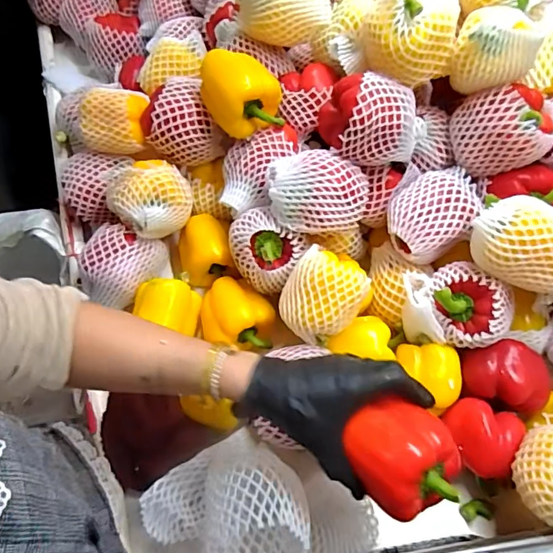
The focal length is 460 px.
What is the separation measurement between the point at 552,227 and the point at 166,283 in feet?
1.380

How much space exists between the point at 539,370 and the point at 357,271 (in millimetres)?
232

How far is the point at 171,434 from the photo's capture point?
516 millimetres

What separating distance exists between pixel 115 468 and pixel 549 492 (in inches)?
16.59

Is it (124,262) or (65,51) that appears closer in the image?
(124,262)

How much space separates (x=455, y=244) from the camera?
0.561 metres

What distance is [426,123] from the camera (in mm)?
545

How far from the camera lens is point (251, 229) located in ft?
1.738

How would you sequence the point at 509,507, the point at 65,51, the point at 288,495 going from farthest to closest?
the point at 65,51 → the point at 509,507 → the point at 288,495

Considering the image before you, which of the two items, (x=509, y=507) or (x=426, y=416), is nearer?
(x=426, y=416)

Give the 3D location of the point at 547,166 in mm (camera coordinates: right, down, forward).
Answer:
(320, -131, 533)

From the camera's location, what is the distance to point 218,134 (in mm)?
592

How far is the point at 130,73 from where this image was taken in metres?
0.729

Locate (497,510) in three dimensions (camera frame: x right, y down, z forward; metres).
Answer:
(0.240, 0.253, 0.510)

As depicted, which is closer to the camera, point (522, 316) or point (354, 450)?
point (354, 450)

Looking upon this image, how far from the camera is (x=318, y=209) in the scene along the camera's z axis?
50.0cm

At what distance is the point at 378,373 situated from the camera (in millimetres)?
374

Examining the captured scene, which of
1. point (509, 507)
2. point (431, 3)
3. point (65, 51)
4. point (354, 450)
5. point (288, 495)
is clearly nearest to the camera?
point (354, 450)

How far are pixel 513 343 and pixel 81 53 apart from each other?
87.3cm

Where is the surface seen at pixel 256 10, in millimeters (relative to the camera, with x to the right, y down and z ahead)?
(-25, -329, 556)

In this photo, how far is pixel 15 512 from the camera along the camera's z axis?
0.830 feet

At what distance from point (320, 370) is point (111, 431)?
269 mm

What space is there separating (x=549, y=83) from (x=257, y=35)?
35.7 cm
